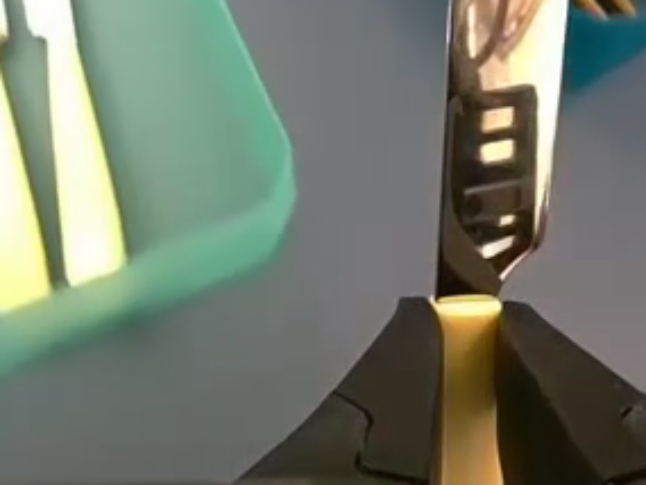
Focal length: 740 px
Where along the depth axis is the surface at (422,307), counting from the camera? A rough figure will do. Approx. 10 centimetres
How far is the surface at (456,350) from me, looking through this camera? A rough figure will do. Approx. 10 centimetres
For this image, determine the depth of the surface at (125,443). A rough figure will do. Approx. 27 centimetres
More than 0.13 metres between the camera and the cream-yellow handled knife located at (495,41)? Nope
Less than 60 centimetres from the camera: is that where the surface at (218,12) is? Yep
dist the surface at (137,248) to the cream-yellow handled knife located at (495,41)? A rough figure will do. Approx. 21 centimetres
